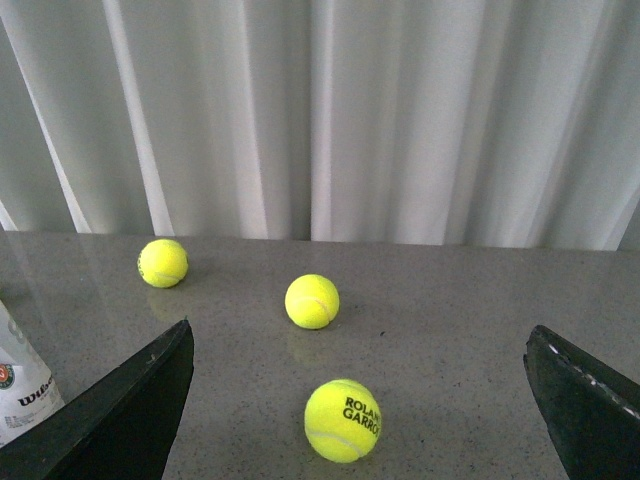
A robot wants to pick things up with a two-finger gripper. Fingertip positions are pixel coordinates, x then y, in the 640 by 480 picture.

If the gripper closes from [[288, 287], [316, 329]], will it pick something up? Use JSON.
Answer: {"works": true}

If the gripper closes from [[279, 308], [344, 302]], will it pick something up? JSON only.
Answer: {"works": true}

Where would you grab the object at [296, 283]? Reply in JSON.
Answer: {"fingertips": [[276, 303], [346, 304]]}

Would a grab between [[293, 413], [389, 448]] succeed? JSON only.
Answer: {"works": true}

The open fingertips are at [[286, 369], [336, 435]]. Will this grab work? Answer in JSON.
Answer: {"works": false, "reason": "finger_hits_object"}

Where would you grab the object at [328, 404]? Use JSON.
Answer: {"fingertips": [[293, 418], [392, 428]]}

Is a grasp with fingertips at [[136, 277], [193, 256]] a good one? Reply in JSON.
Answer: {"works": true}

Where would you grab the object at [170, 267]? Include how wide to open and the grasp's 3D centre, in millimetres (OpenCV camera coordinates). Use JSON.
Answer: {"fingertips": [[136, 276], [190, 255]], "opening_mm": 81, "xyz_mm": [-222, 29, 566]}

